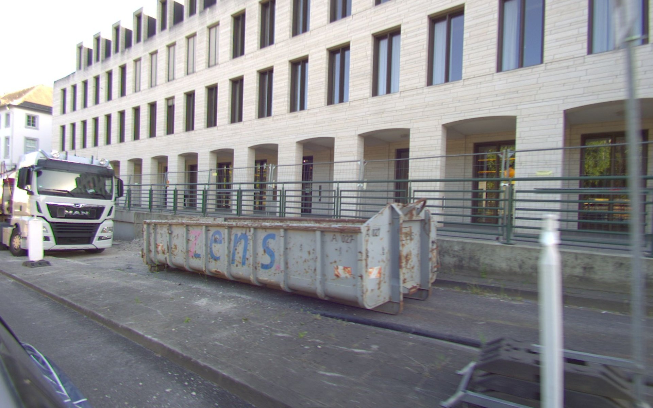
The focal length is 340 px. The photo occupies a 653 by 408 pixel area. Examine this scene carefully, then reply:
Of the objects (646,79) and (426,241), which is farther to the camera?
(426,241)

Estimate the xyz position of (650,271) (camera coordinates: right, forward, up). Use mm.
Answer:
(4870, 5029, -982)

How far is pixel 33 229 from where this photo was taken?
895 centimetres

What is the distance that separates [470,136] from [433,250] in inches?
419

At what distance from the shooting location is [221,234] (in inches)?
250

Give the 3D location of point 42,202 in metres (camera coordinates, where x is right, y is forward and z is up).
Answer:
(-8.72, 10.60, 0.00)

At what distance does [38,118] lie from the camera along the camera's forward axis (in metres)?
44.4

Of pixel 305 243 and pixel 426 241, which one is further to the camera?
pixel 426 241

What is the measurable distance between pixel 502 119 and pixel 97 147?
3235 centimetres

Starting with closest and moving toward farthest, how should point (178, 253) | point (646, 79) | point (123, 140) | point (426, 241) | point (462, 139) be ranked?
point (646, 79) → point (426, 241) → point (178, 253) → point (462, 139) → point (123, 140)

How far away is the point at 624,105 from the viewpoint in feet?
32.5

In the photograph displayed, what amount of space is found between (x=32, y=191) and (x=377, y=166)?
13.6 m

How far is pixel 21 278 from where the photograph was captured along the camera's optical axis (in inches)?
283

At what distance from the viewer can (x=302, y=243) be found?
194 inches

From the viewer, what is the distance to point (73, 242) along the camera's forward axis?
37.1 ft

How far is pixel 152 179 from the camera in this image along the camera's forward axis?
25501 millimetres

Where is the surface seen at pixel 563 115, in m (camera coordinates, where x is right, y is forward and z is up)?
(7.11, 9.96, 2.51)

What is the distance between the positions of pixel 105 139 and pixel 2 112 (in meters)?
27.0

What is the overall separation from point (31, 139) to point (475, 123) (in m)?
53.5

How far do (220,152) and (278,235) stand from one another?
17.7 metres

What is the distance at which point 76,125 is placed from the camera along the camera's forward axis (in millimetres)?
33080

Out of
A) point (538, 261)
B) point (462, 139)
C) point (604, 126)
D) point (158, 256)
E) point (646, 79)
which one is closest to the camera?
point (646, 79)

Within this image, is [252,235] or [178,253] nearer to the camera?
[252,235]
